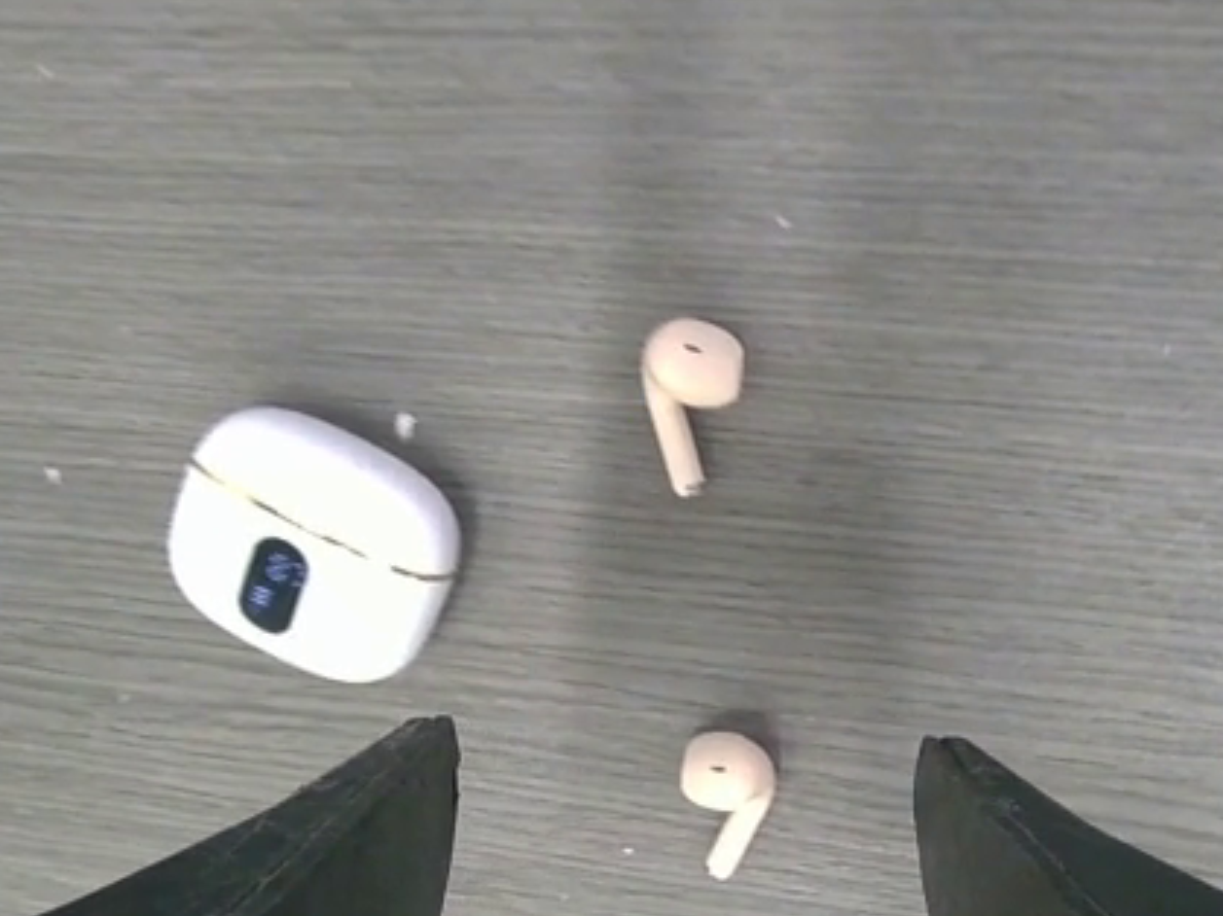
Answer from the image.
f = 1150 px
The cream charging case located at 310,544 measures 5.2cm across.
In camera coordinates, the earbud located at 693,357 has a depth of 19.7cm.
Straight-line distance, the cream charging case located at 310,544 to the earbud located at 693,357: 7.6cm.
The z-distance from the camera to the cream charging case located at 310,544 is 20.6cm.
